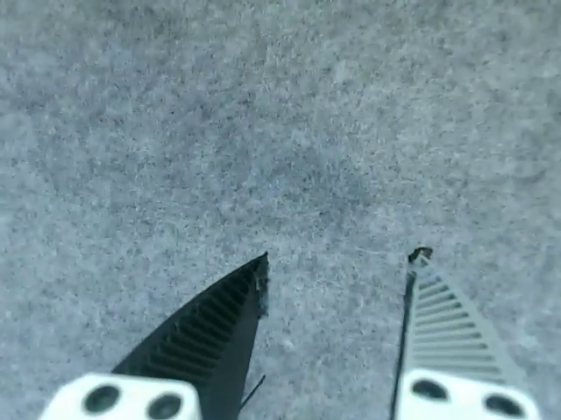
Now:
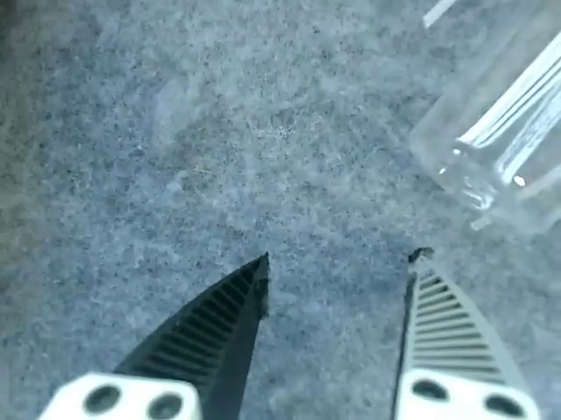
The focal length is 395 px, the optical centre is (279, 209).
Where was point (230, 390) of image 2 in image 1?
on the gripper
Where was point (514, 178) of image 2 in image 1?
out of view
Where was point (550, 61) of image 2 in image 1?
out of view
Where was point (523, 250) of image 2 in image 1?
out of view
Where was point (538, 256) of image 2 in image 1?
out of view
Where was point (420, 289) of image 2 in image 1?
on the gripper
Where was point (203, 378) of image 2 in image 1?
on the gripper
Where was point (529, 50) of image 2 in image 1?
out of view
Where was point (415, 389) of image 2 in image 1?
on the gripper
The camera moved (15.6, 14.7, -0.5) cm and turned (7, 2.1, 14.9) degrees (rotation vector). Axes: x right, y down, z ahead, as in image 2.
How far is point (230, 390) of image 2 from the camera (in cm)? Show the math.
Same point in image 1: it moves with the camera, so can't triangulate
Estimated depth ≈ 9.4 cm
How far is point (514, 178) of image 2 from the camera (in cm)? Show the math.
Same point in image 1: out of view, so can't triangulate
Estimated depth ≈ 12.1 cm
